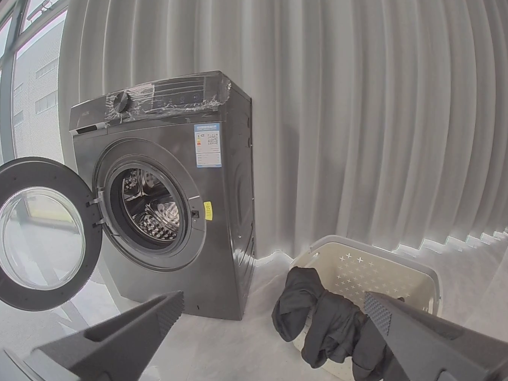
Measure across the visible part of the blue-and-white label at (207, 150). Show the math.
Actual span ~ 10.8 cm
Edges: (206, 123), (208, 167)
Span in the image = sqrt((208 - 206)**2 + (167 - 123)**2) = 44 px
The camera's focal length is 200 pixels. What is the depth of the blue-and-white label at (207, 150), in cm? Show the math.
Distance from the camera = focal length * actual span / span in the image = 200 * 10.8 / 44 = 49.1 cm
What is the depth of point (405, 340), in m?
0.06
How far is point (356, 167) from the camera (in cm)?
95.3
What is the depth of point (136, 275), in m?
0.64
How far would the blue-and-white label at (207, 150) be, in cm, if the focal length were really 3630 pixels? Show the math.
Distance from the camera = focal length * actual span / span in the image = 3630 * 10.8 / 44 = 891.0 cm
